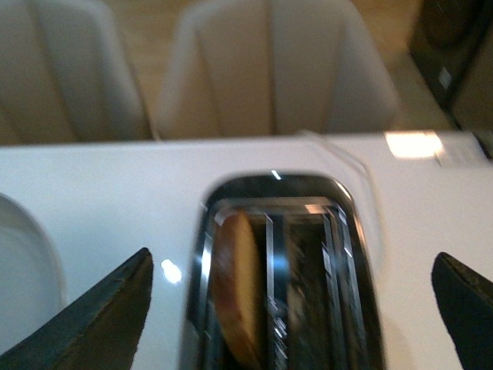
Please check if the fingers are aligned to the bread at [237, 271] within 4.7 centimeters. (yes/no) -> No
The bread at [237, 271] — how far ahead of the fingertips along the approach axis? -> Roughly 11.4 centimeters
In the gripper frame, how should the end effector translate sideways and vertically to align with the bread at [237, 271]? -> 2.7 centimeters to the left / 11.3 centimeters down
